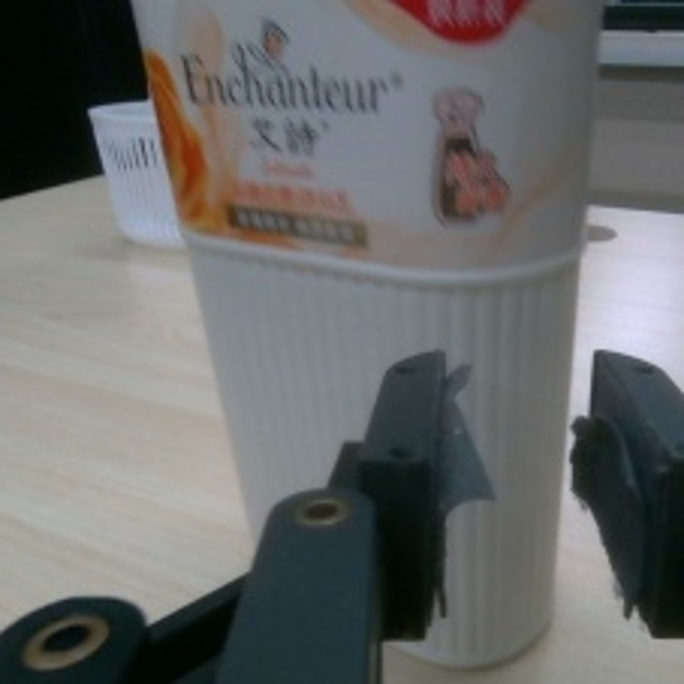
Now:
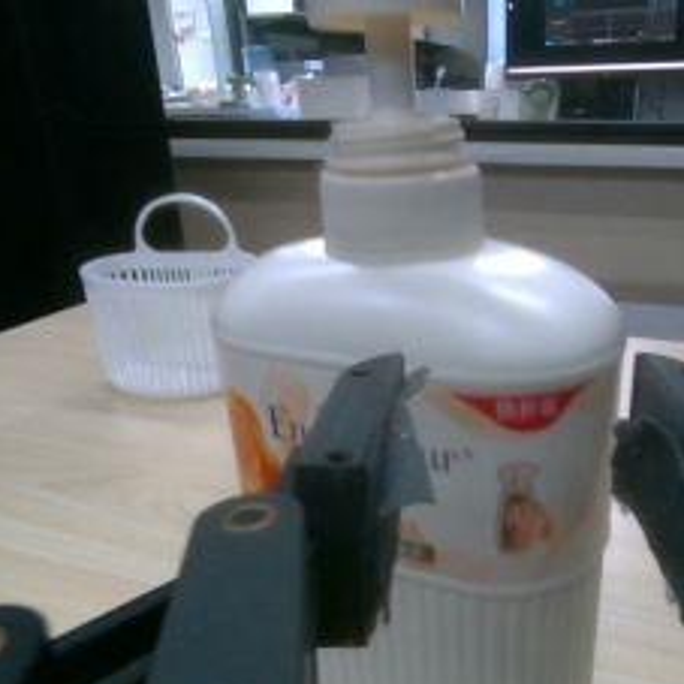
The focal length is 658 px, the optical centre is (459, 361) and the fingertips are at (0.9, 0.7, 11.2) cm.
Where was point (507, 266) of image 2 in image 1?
out of view
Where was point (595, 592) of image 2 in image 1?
[572, 294]
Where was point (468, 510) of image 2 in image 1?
[400, 163]
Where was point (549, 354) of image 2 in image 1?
out of view
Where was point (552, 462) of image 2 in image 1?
[500, 93]
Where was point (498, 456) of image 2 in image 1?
[432, 80]
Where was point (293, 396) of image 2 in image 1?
[206, 39]
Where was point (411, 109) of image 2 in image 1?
out of view
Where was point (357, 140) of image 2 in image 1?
out of view
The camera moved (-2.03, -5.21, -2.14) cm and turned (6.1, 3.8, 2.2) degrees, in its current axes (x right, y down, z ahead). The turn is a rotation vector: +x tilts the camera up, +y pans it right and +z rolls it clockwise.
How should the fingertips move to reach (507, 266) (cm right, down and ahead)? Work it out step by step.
Same point in image 1: out of view, so can't triangulate
Depth by eye: about 13.8 cm
Right of the camera = (x - centre x) * depth / focal length = (507 - 459) * 13.8 / 658 = 1.0 cm
Down from the camera = (y - centre y) * depth / focal length = (266 - 361) * 13.8 / 658 = -2.0 cm
From the fingertips = (right, down, depth) - fingertips = (1.0, -2.0, 13.8) - (0.9, 0.7, 11.2) = (0.1, -2.7, 2.6) cm
Between the fingers? no
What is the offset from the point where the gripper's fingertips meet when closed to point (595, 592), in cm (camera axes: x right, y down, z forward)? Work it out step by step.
Same point in image 1: (572, 294)
Lens distortion: small
Corrected for the turn = (572, 294) rotated by (-6.1, -3.8, -2.2) degrees = (526, 361)
Parallax in y = 361 - 592 = -231 px
Pixels from centre = 361 - 361 = 0 px
Depth = (focal length * move down - pixels from centre * move ahead) / parallax = (658 * (-5.21) - 0 * (-2.14)) / (-231) = (-3428.18 - 0) / (-231) = -3428.18 / (-231) = 14.8 cm
Right of the camera = (x - centre x) * depth / focal length = (595 - 459) * 14.8 / 658 = 3.1 cm
Down from the camera = (y - centre y) * depth / focal length = (592 - 361) * 14.8 / 658 = 5.2 cm
From the fingertips = (right, down, depth) - fingertips = (3.1, 5.2, 14.8) - (0.9, 0.7, 11.2) = (2.2, 4.5, 3.6) cm
Between the fingers? no
